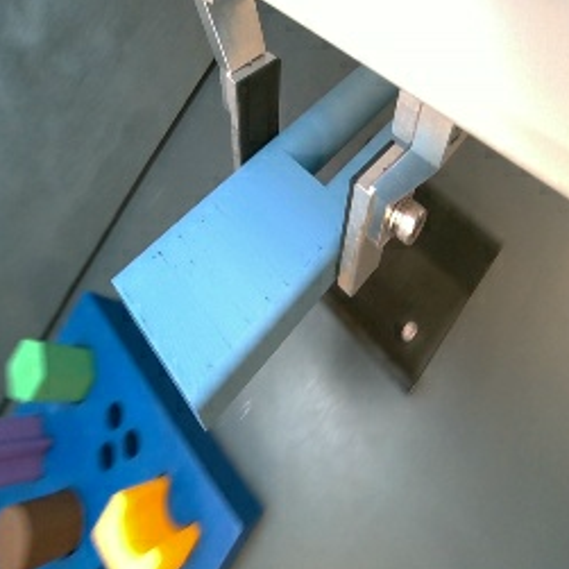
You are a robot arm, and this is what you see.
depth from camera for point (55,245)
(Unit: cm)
about 39.1 cm
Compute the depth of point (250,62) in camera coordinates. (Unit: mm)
about 151 mm
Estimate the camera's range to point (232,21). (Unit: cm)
about 14.0 cm
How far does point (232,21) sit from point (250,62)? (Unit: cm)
about 1.5 cm
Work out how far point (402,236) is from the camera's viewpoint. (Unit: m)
about 0.118 m
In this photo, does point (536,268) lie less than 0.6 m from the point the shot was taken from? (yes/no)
yes
